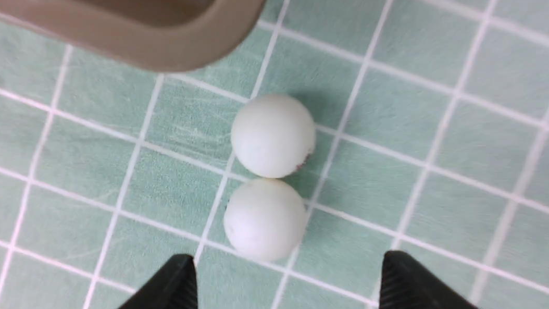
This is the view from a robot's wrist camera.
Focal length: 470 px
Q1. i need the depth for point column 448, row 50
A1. 249 mm

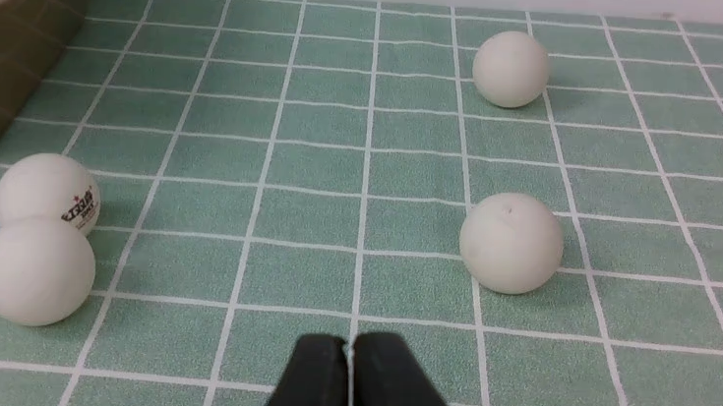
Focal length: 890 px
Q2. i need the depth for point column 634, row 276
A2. 382 mm

